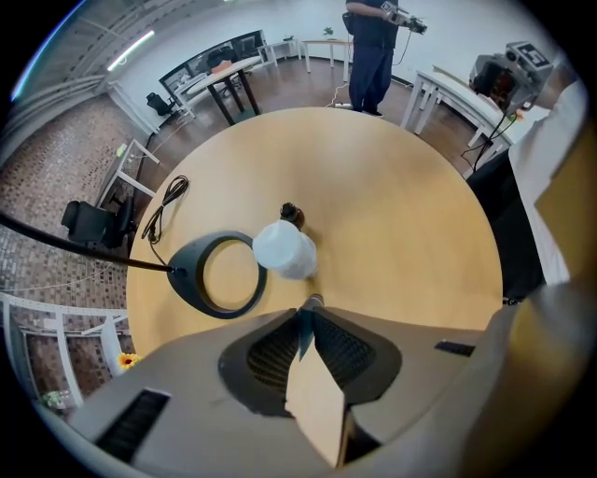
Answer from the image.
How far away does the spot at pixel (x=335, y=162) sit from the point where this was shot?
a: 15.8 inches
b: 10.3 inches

b

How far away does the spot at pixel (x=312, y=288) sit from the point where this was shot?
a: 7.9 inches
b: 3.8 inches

a

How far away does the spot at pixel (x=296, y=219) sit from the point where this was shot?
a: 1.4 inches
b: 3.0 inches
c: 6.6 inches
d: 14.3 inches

c

